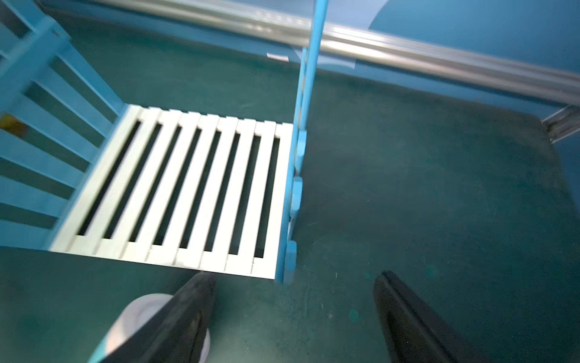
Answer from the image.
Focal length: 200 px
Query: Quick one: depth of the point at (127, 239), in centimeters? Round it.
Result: 25
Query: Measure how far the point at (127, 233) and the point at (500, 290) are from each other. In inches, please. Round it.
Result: 19
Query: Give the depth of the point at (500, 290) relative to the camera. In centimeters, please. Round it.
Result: 27
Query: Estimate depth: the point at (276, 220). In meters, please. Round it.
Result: 0.27
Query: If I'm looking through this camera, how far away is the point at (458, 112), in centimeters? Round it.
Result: 39
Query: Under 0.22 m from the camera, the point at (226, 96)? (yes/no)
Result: No.
